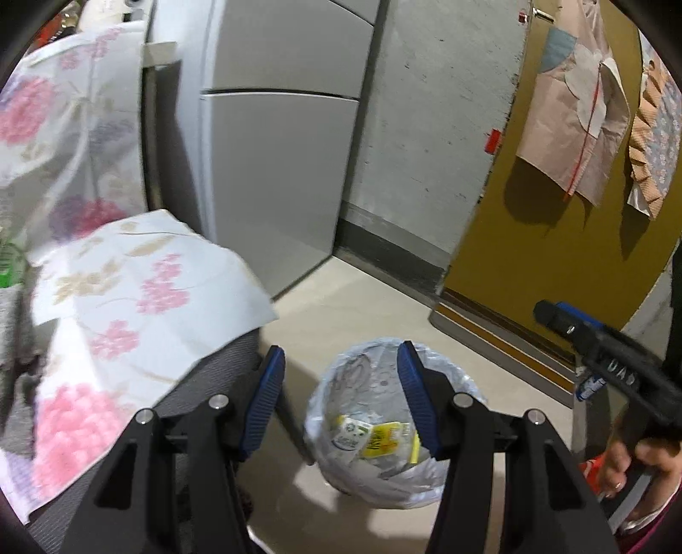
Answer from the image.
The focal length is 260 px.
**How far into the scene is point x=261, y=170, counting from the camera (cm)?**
~50.3 centimetres.

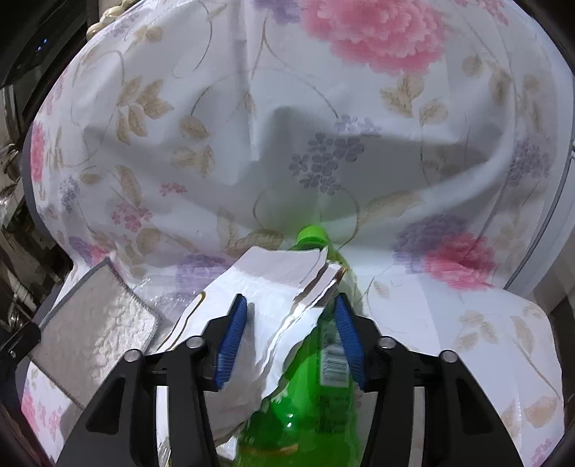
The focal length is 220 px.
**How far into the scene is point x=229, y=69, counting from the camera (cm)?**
~11.3 centimetres.

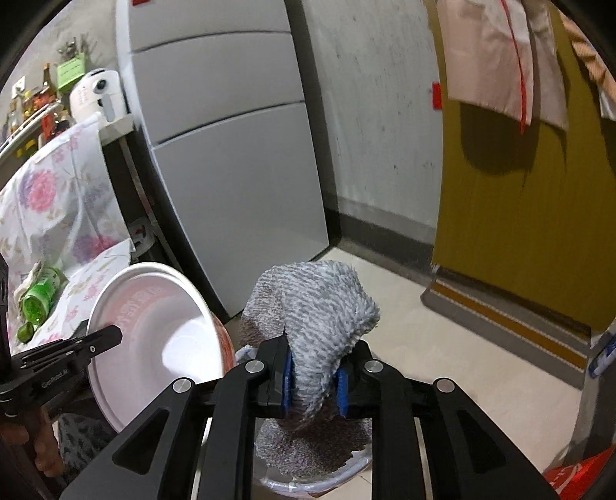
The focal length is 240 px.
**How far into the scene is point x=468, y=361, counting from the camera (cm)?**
~51.0 centimetres.

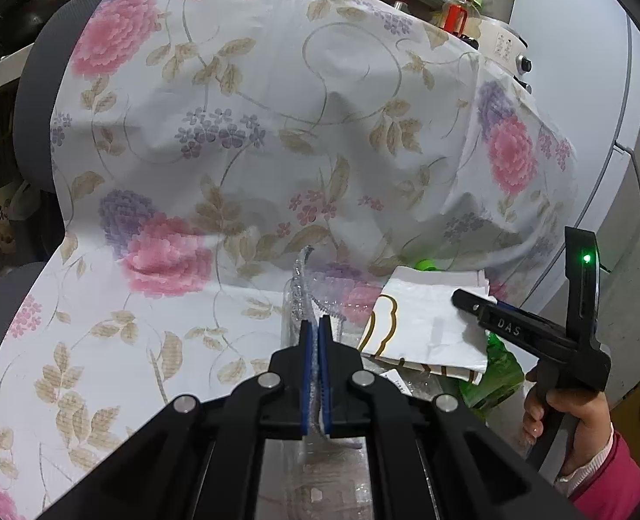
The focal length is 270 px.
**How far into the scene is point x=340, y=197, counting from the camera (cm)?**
~25.6 centimetres.

